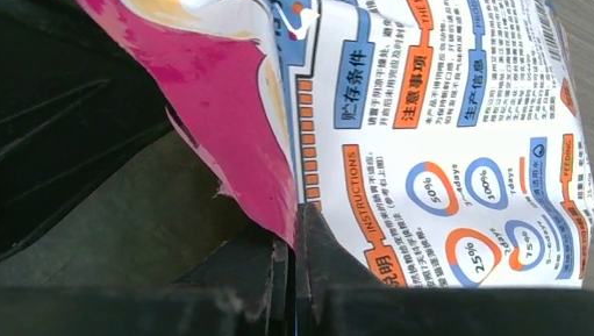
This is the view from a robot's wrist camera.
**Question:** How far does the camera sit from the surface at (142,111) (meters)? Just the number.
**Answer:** 0.145

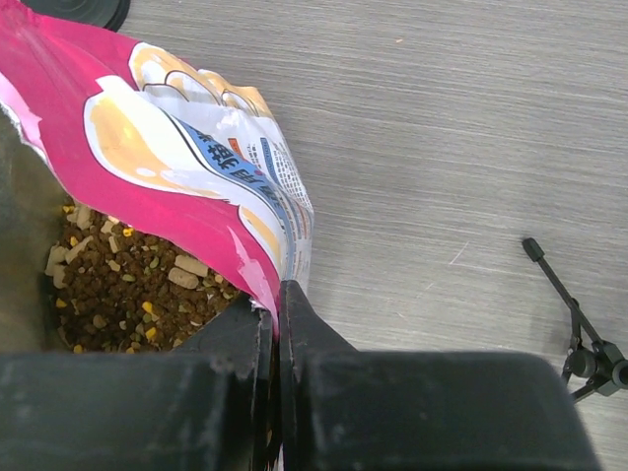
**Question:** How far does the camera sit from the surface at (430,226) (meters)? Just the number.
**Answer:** 0.422

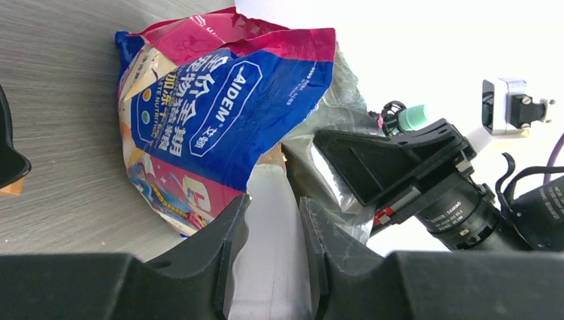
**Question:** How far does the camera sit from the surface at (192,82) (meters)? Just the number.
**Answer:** 0.258

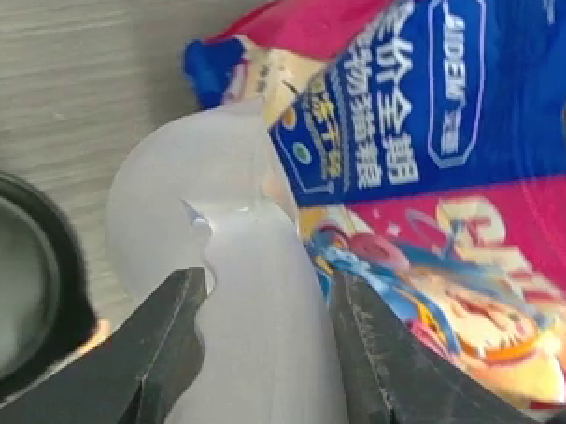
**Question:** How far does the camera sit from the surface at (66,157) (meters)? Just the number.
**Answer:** 0.511

